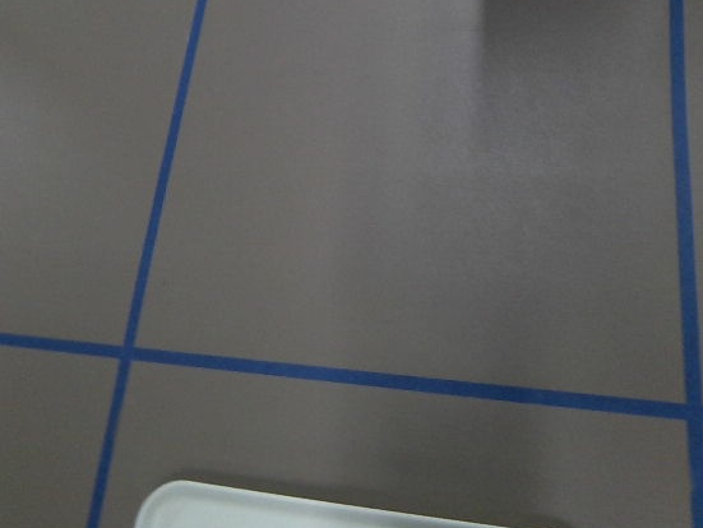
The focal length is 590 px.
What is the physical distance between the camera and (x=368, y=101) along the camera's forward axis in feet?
1.588

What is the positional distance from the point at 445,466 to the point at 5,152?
49.1cm

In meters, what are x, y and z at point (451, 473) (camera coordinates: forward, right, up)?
(0.394, 0.066, -0.139)

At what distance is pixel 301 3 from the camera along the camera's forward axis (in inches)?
20.73

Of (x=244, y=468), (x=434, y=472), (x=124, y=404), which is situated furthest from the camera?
(x=124, y=404)

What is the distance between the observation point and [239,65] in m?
0.524

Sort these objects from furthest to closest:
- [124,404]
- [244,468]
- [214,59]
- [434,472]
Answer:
[214,59], [124,404], [244,468], [434,472]

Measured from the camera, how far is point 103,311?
0.488 meters

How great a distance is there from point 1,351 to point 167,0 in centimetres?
35.7

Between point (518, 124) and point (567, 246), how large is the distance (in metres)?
0.103

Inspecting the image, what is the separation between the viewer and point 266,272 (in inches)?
18.27

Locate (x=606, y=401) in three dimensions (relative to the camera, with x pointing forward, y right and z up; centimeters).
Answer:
(38.5, 16.5, -8.9)

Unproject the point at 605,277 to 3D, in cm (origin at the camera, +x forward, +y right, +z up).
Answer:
(40.5, 17.4, -0.9)

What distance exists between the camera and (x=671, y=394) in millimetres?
377

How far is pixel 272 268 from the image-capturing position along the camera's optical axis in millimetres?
464

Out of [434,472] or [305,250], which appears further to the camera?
[305,250]

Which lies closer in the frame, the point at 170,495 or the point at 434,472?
the point at 434,472

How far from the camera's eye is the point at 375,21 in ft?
1.651

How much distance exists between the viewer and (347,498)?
1.328ft

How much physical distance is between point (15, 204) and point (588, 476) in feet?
1.714

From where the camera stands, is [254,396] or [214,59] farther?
[214,59]

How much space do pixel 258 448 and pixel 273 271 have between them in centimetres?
13.2

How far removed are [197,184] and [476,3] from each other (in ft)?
0.918
